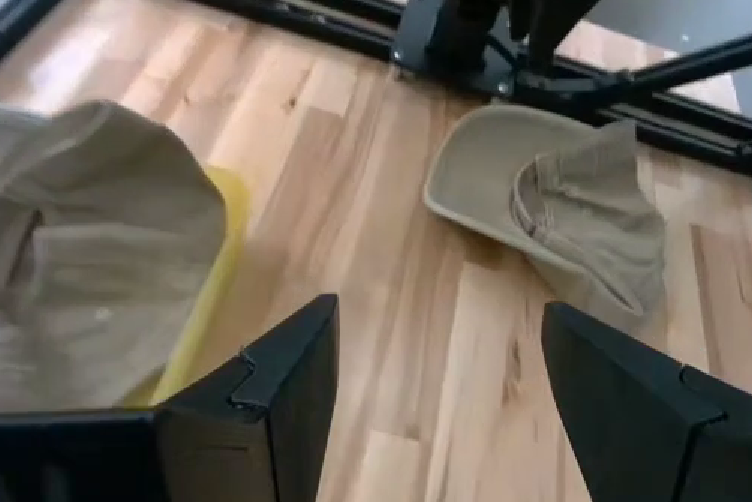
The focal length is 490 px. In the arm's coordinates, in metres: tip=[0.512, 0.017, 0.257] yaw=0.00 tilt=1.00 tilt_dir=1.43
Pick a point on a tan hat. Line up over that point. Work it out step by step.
Tan hat: at (534, 179)
Going straight down, the gripper lands at: (348, 497)
Offset right in the picture ≈ 0.146 m
Offset up in the picture ≈ 0.265 m
Picture right, in the arm's axes = (cos(yaw), sin(yaw)) = (cos(0.00), sin(0.00)) = (1.000, 0.000)
Picture up, in the arm's axes = (-sin(yaw), cos(yaw)) = (0.000, 1.000)
Move = offset right × picture right + offset up × picture up = 0.146 × (1.000, 0.000) + 0.265 × (0.000, 1.000) = (0.146, 0.265) m
Goal = tip + move = (0.512, 0.017) + (0.146, 0.265) = (0.658, 0.282) m
Length of the move = √(0.146² + 0.265²) = 0.303 m
Lined up before the move (within 0.02 m)? 0.303 ≥ 0.02, so no
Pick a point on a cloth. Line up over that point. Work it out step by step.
Cloth: at (87, 234)
Going straight down, the gripper lands at: (348, 497)
Offset right in the picture ≈ -0.184 m
Offset up in the picture ≈ 0.136 m
Picture right, in the arm's axes = (cos(yaw), sin(yaw)) = (cos(0.00), sin(0.00)) = (1.000, 0.000)
Picture up, in the arm's axes = (-sin(yaw), cos(yaw)) = (0.000, 1.000)
Move = offset right × picture right + offset up × picture up = -0.184 × (1.000, 0.000) + 0.136 × (0.000, 1.000) = (-0.184, 0.136) m
Goal = tip + move = (0.512, 0.017) + (-0.184, 0.136) = (0.328, 0.153) m
Length of the move = √((-0.184)² + 0.136²) = 0.229 m
Lined up before the move (within 0.02 m)? 0.229 ≥ 0.02, so no
